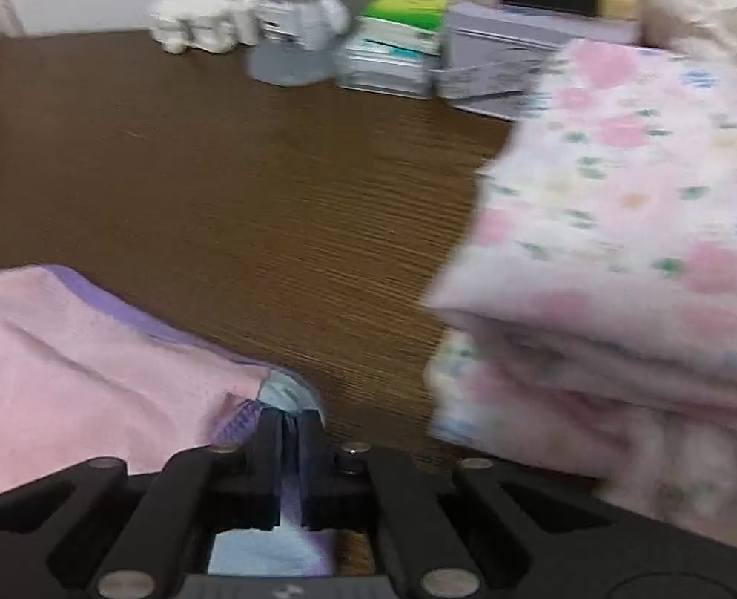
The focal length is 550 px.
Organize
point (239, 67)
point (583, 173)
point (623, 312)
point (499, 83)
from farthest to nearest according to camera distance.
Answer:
1. point (239, 67)
2. point (499, 83)
3. point (583, 173)
4. point (623, 312)

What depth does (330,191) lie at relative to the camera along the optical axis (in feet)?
0.893

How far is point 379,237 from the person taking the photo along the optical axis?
251 mm

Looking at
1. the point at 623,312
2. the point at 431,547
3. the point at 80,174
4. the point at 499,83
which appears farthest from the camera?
the point at 80,174

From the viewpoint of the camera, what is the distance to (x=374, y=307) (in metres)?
0.228

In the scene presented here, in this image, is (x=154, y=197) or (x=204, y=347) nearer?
(x=204, y=347)

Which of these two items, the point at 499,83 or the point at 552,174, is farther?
the point at 499,83

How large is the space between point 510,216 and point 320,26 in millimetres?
243

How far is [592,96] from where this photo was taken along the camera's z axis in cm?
16.2

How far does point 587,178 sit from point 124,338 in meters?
0.188

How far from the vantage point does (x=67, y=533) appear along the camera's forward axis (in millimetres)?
63

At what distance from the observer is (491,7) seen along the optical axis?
0.253m

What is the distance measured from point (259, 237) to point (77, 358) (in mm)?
101

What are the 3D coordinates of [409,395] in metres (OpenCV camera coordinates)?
(0.016, 0.035, 0.204)

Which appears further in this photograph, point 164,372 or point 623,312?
point 164,372

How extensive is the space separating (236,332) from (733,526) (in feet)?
0.634

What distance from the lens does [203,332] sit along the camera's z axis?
0.745 feet

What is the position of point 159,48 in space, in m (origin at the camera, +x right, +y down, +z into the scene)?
(-0.165, -0.206, 0.397)

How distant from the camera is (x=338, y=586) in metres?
0.056

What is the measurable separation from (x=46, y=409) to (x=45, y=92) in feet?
1.047

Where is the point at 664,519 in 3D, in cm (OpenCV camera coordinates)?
(7.0, 5.0, 10.8)

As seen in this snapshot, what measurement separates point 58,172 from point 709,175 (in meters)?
0.348

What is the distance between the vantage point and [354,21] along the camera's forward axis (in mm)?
337
